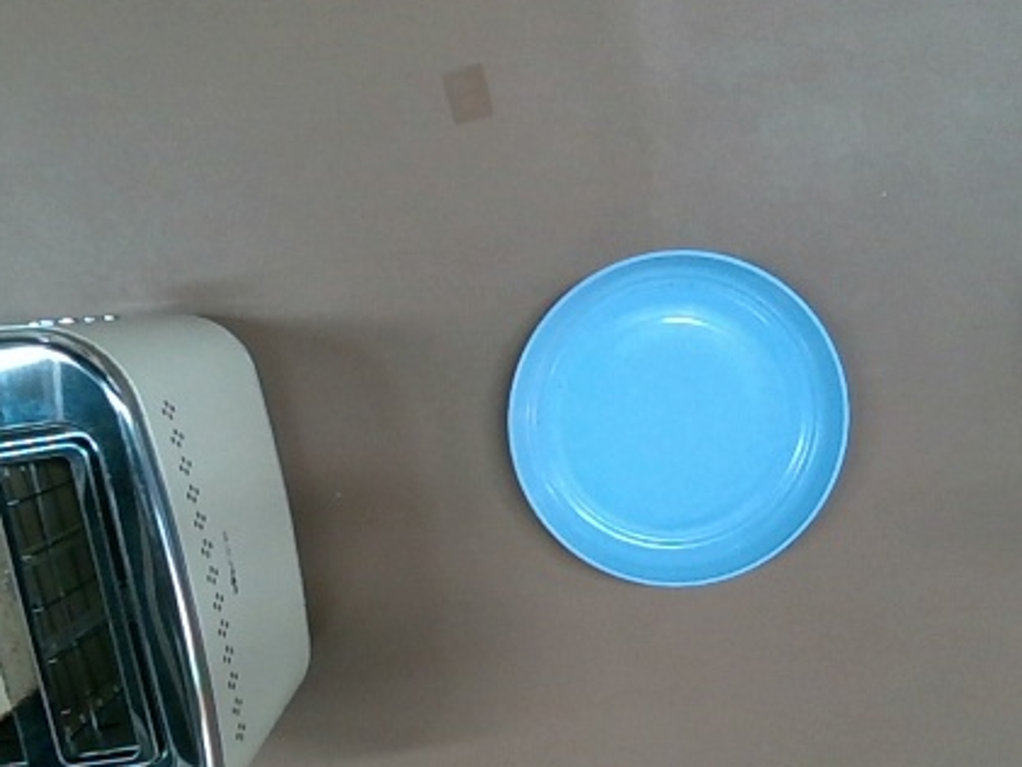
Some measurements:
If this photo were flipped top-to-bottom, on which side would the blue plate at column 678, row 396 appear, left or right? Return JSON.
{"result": "right"}
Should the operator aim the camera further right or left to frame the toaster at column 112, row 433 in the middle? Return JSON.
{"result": "left"}
